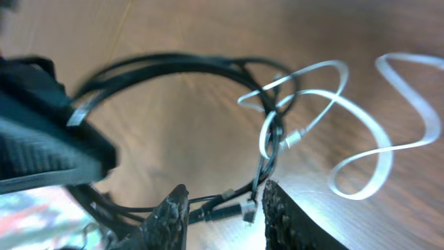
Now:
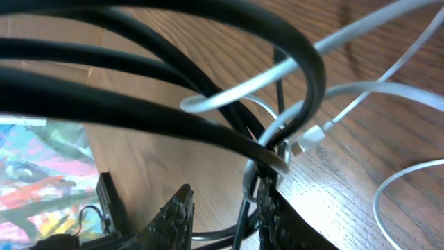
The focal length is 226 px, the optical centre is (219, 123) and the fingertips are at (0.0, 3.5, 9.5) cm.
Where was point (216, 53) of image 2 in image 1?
[219, 86]
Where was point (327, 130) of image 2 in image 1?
[303, 135]
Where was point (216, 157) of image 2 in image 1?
[220, 167]
